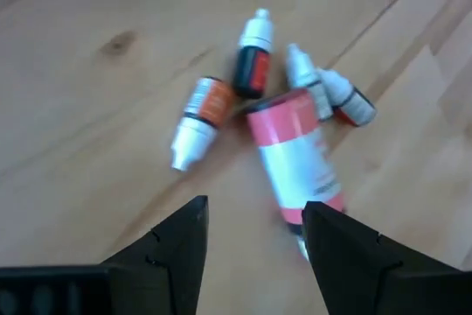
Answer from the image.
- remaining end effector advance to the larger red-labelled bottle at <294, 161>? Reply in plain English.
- The along-axis distance from the fingertips to the larger red-labelled bottle at <294, 161> works out to 3.7 cm.
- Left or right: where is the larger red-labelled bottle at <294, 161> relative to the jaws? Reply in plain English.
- To bring the tool in line with the larger red-labelled bottle at <294, 161>, nudge it right.
